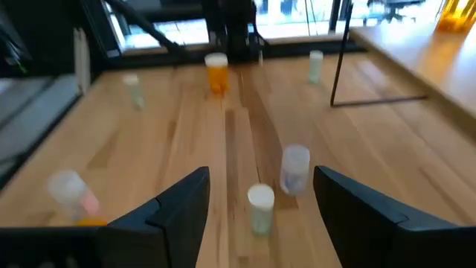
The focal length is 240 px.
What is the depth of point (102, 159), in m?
0.372
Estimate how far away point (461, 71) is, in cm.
23.5
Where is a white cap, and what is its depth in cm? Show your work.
Location: (260, 192)
Endpoints: (248, 196), (274, 196)
Apparent span = 274 - 248 = 26 px
True span: about 2.6 cm
Distance = focal length * true span / apparent span = 240 * 2.6 / 26 = 24.0 cm
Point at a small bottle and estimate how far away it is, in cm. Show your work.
Location: (129, 78)
Endpoints: (128, 74), (143, 108)
Apparent span = sqrt((143 - 128)^2 + (108 - 74)^2) = 37 px
True span: about 7.0 cm
Distance = focal length * true span / apparent span = 240 * 7.0 / 37 = 45.4 cm
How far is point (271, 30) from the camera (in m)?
0.733
